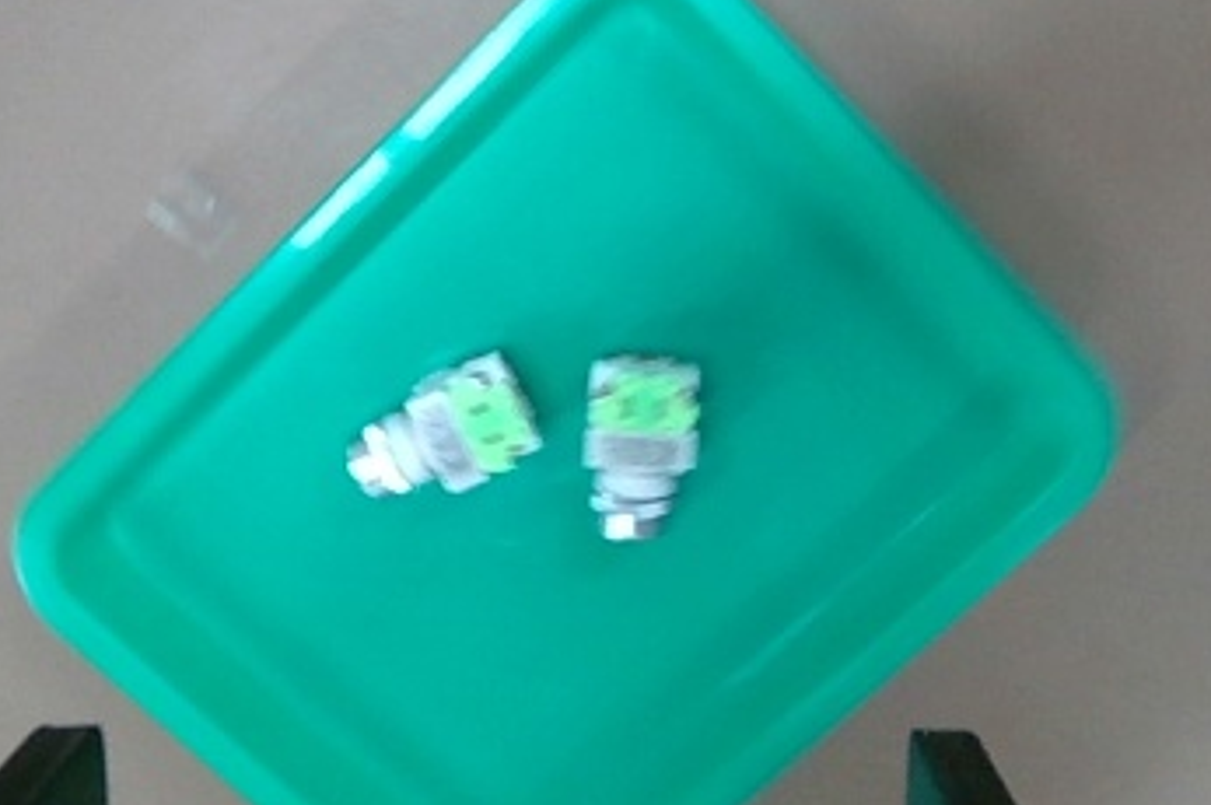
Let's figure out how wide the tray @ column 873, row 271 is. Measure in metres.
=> It measures about 0.333 metres.
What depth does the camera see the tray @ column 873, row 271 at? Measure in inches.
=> About 19.2 inches.
